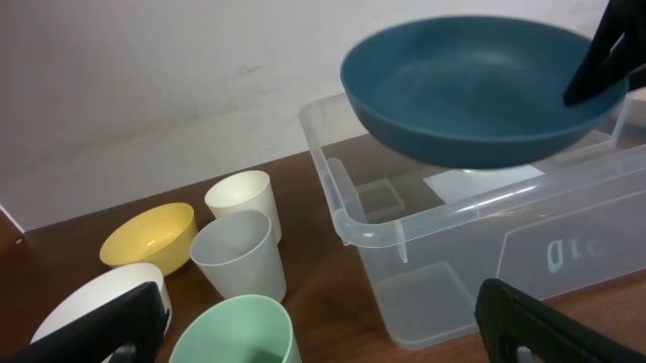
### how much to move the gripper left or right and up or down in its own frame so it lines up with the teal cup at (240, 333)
0.059 m to the left / 0.127 m down

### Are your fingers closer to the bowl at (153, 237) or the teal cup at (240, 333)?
teal cup

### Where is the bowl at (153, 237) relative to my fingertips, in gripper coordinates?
0.242 m to the left / 0.202 m down / 0.310 m forward

